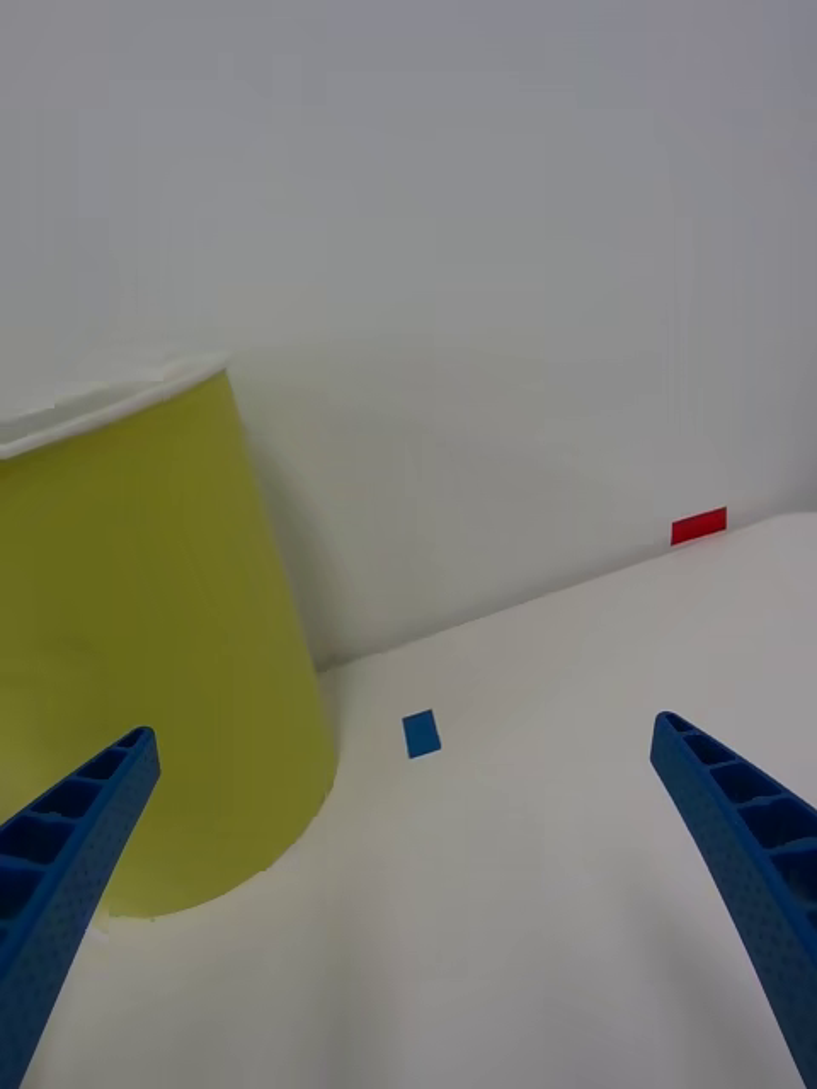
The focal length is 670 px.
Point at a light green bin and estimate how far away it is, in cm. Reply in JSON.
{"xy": [154, 662], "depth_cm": 26.9}
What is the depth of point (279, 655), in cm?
32.9
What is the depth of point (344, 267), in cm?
38.7
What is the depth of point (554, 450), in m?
0.454
